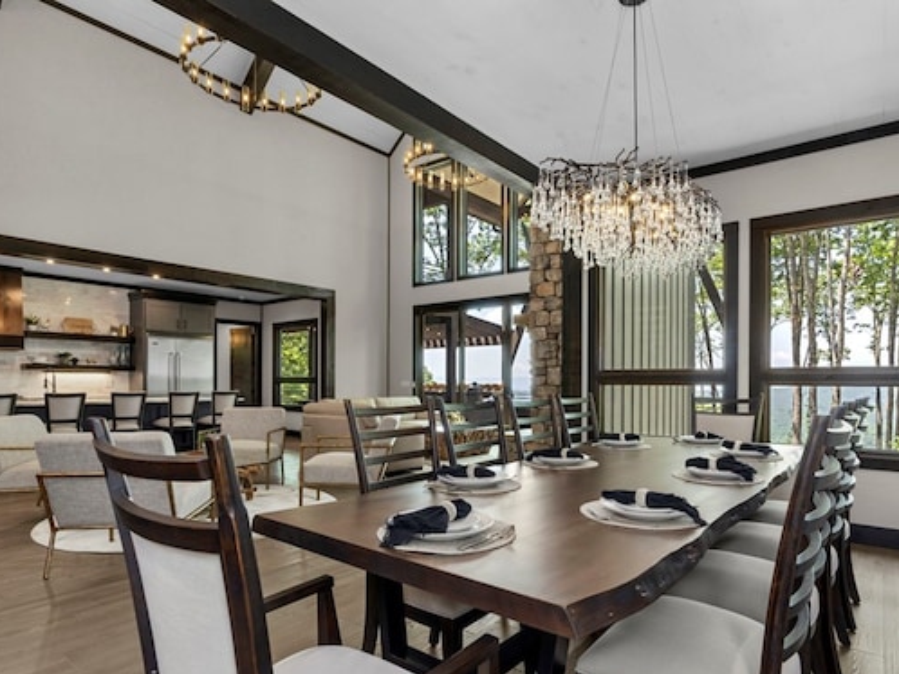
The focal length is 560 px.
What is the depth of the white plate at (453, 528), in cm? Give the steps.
Endpoints: (418, 537), (495, 520)
Real span ≈ 18.2 cm
Apparent span = sqrt((495 - 418)^2 + (537 - 520)^2) = 79 px
Depth = focal length * real span / apparent span = 560 * 18.2 / 79 = 129.0 cm
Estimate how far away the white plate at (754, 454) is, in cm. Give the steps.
Endpoints: (722, 452), (779, 453)
Real span ≈ 25.5 cm
Apparent span = sqrt((779 - 722)^2 + (453 - 452)^2) = 57 px
Depth = focal length * real span / apparent span = 560 * 25.5 / 57 = 250.5 cm
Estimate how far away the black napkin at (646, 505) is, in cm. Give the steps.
Endpoints: (602, 502), (698, 510)
Real span ≈ 25.3 cm
Apparent span = sqrt((698 - 602)^2 + (510 - 502)^2) = 96 px
Depth = focal length * real span / apparent span = 560 * 25.3 / 96 = 147.6 cm
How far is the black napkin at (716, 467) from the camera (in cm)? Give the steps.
Endpoints: (684, 466), (756, 471)
Real span ≈ 26.3 cm
Apparent span = sqrt((756 - 684)^2 + (471 - 466)^2) = 72 px
Depth = focal length * real span / apparent span = 560 * 26.3 / 72 = 204.6 cm
